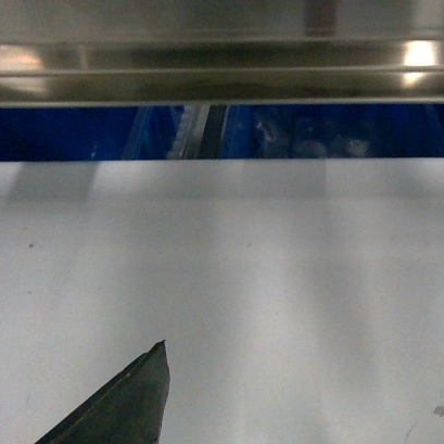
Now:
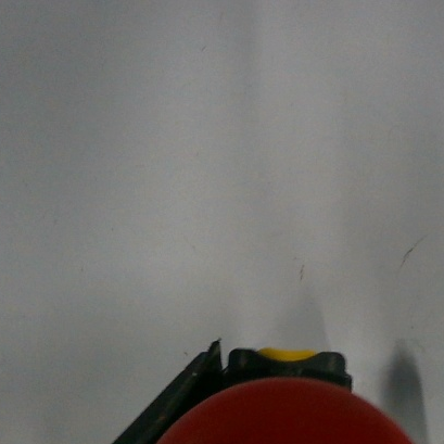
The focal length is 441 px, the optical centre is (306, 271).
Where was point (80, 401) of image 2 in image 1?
out of view
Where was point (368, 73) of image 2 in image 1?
[372, 321]
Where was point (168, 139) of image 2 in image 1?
[258, 368]
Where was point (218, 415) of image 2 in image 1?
out of view
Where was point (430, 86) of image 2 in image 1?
[409, 326]
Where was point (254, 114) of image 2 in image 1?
[308, 350]
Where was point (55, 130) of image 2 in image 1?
[191, 367]
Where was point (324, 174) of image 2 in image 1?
[352, 385]
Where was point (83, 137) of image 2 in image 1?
[207, 370]
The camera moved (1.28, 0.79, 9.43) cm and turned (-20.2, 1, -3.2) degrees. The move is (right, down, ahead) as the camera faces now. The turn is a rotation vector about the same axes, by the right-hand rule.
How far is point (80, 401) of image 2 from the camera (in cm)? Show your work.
Match in image 1: out of view, so can't triangulate
Depth by eye ≈ 11.6 cm
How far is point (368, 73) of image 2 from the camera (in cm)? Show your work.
Match in image 1: (372, 321)
Lens distortion: small
Without the rotation = (372, 321) rotated by (20.2, -1, 3.2) degrees = (367, 167)
Shift in y = 167 - 73 = 94 px
Pixels from centre = 167 - 271 = -104 px
Depth = (focal length × move down - pixels from centre × move ahead) / shift = (441 × 0.79 - (-104) × 9.43) / 94 = (348.39 - (-980.72)) / 94 = 1329.11 / 94 = 14.1 cm
